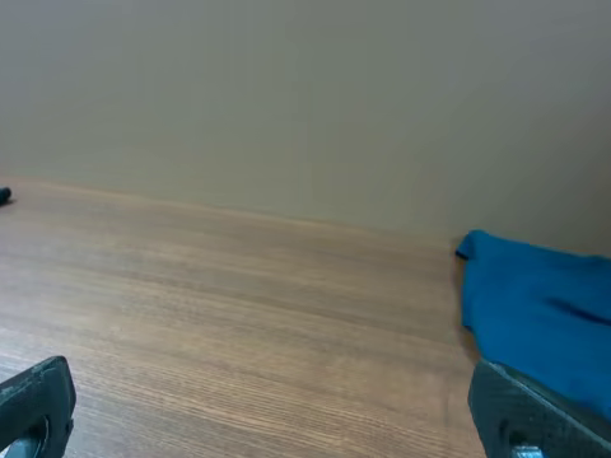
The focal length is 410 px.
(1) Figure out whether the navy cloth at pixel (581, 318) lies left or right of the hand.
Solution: right
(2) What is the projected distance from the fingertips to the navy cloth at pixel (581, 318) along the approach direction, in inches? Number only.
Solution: 10.3
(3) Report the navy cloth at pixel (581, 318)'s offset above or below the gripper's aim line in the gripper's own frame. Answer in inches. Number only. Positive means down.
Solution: 7.0
